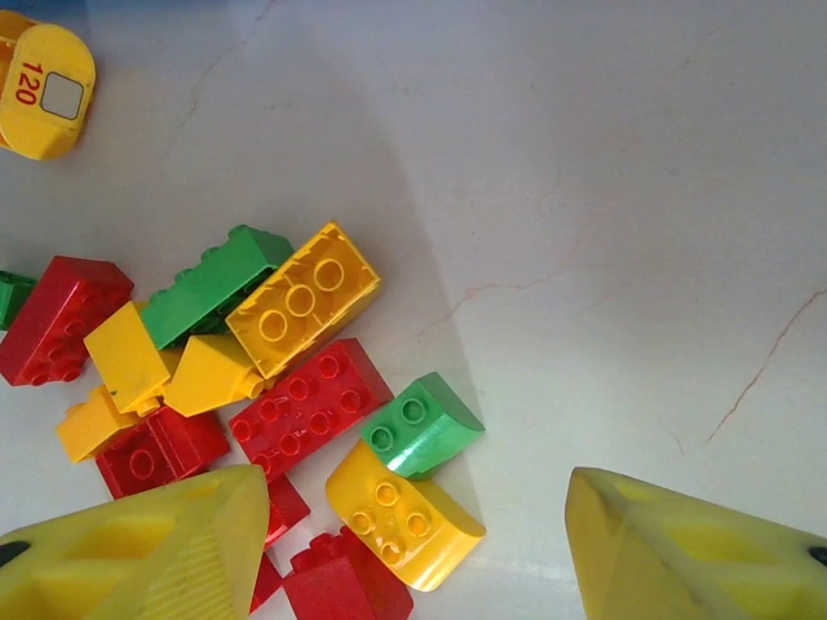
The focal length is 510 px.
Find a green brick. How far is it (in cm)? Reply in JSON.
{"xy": [420, 424], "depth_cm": 18.3}
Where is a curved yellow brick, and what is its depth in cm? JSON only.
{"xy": [399, 512], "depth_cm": 19.4}
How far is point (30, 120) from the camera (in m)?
0.236
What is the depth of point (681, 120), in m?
0.186
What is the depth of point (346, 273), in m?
0.199
